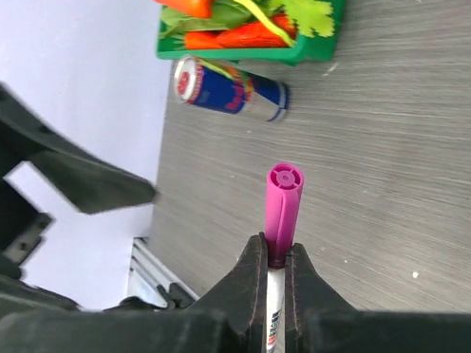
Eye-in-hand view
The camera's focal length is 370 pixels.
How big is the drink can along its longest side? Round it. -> 5 inches
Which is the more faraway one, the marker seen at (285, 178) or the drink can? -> the drink can
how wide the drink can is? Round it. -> 2 inches
